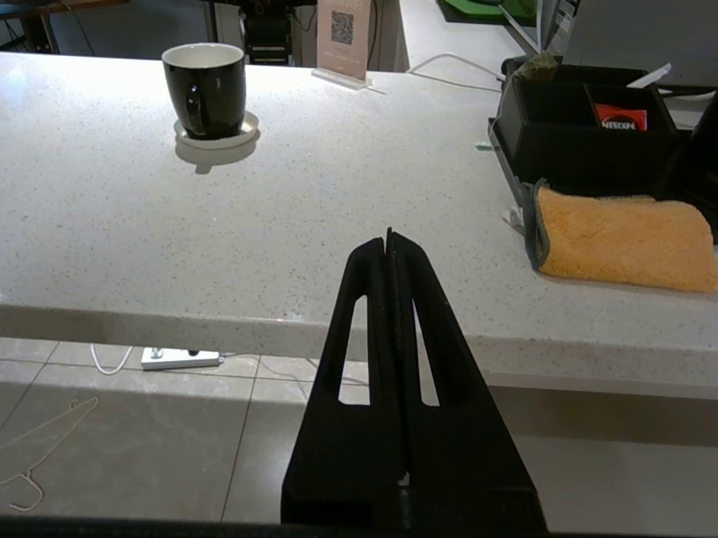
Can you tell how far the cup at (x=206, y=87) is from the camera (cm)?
51.1 centimetres
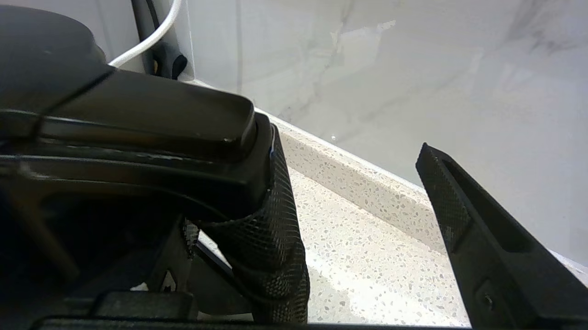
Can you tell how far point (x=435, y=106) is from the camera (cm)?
24.6 centimetres
